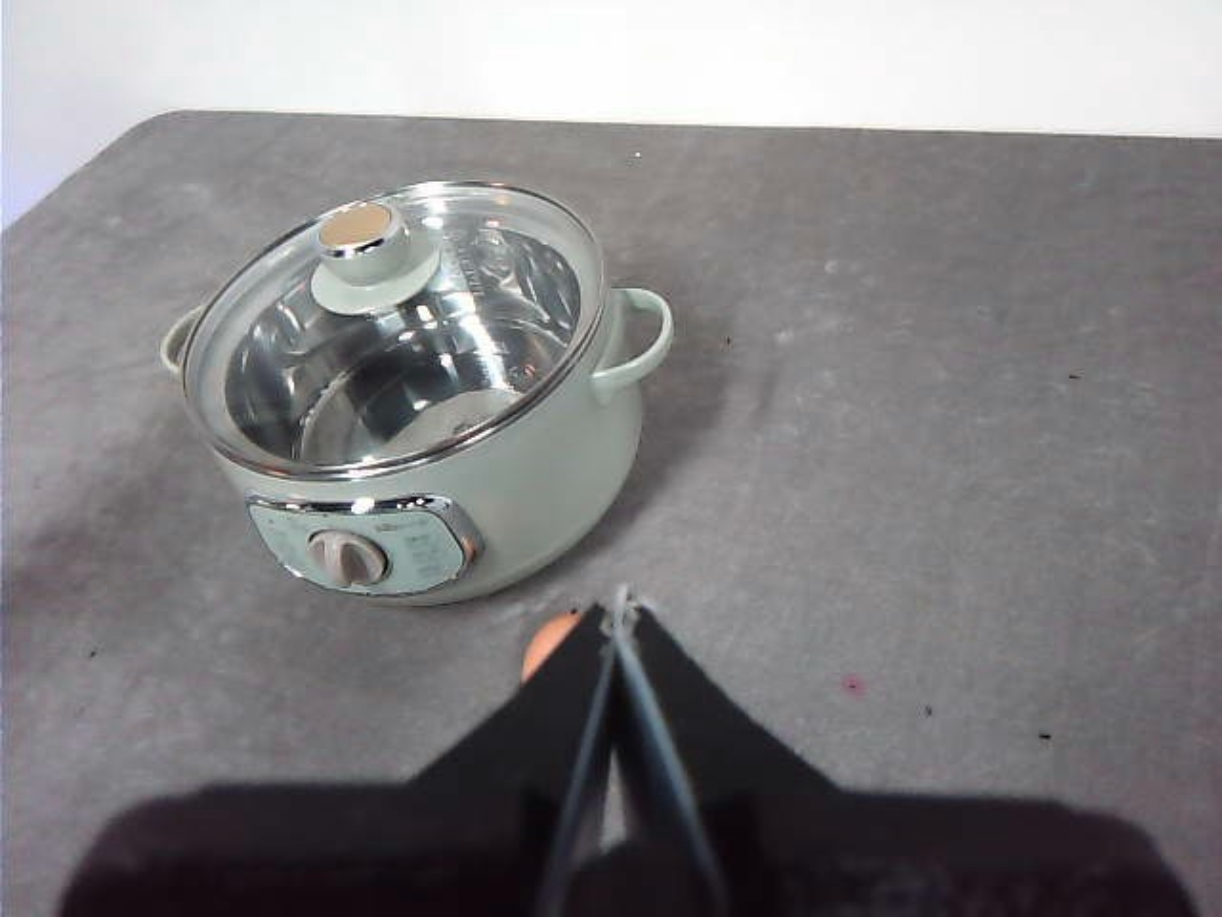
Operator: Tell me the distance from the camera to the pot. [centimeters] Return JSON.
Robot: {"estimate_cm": 39.9}
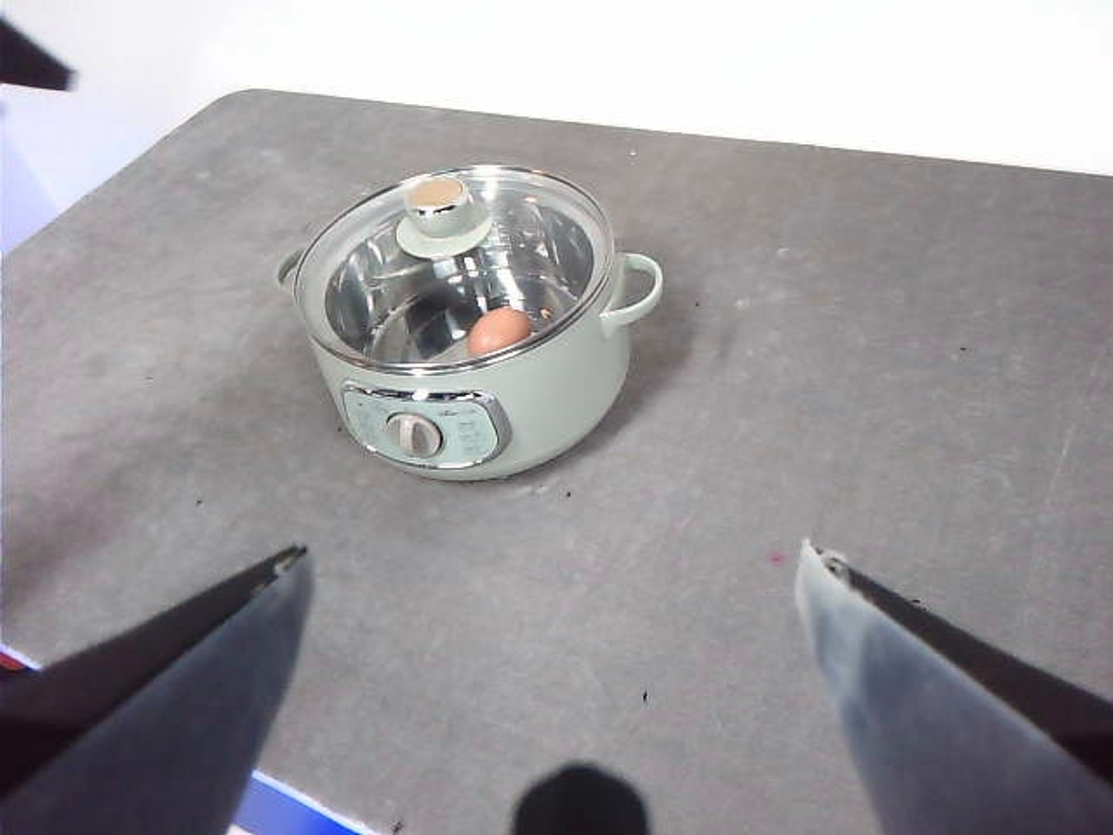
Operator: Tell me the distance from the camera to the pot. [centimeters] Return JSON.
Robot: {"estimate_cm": 50.3}
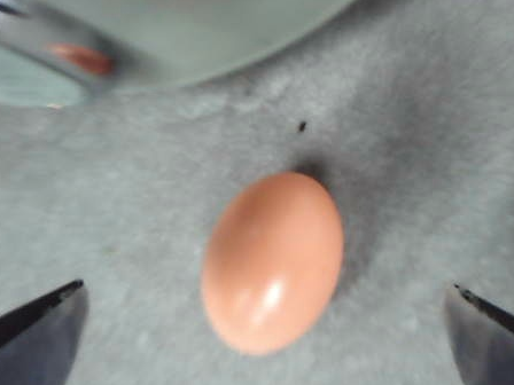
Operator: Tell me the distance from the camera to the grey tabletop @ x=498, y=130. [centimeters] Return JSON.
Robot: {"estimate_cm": 17.1}
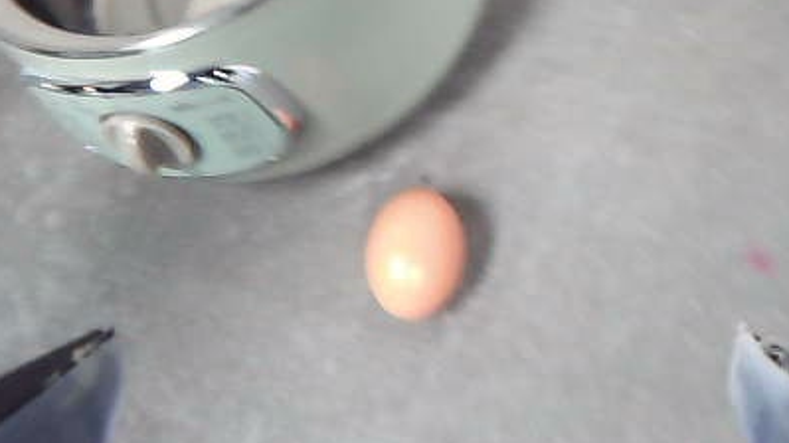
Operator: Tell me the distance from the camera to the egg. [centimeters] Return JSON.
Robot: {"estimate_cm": 37.9}
